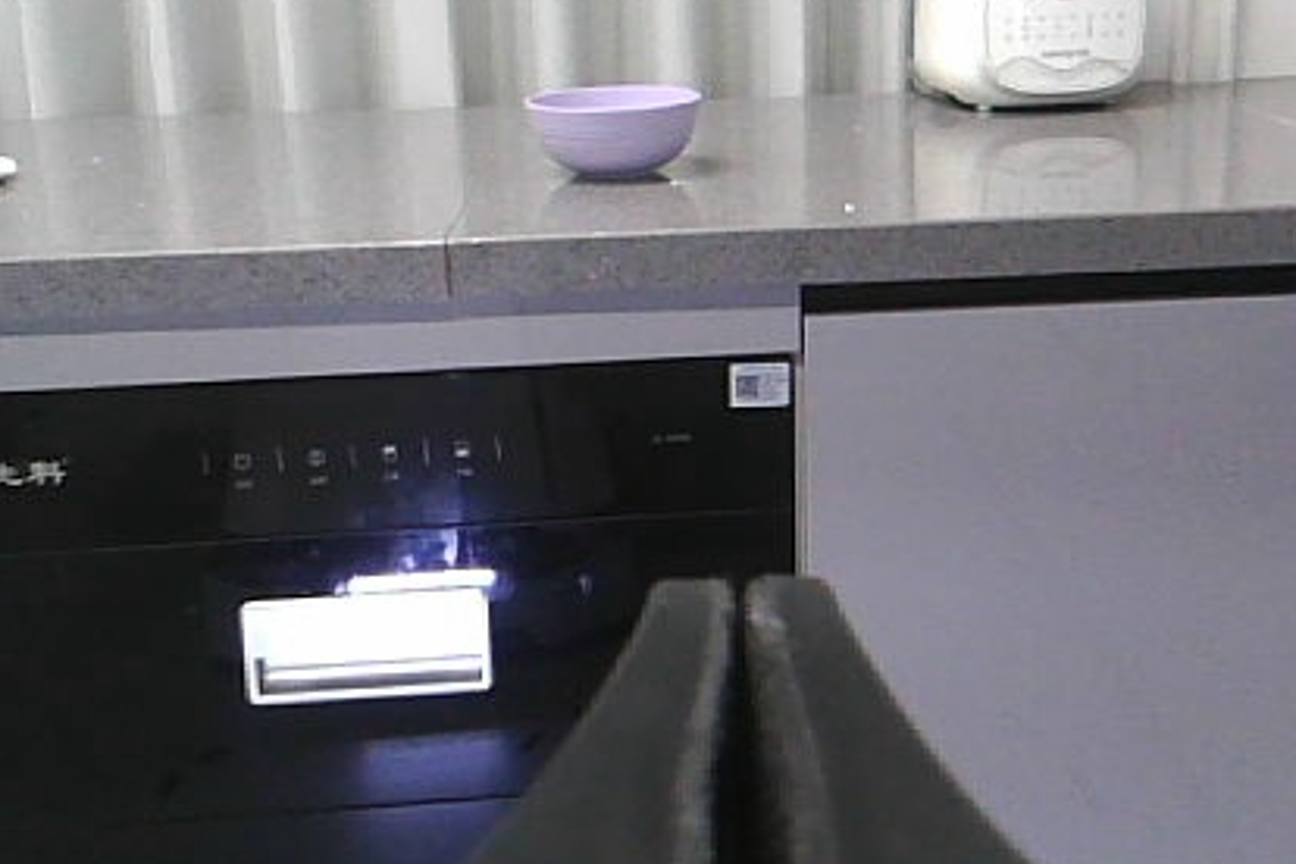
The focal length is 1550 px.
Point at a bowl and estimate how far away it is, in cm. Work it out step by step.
Pixel: (624, 126)
Opposite edges: (536, 131), (690, 131)
Size in pixels = 690 − 536 = 154 px
Real size ≈ 11.2 cm
Depth = focal length × real size / size in pixels = 1550 × 11.2 / 154 = 112.7 cm
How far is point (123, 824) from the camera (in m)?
1.07
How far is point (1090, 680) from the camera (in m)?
1.09
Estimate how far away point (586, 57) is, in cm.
159.8
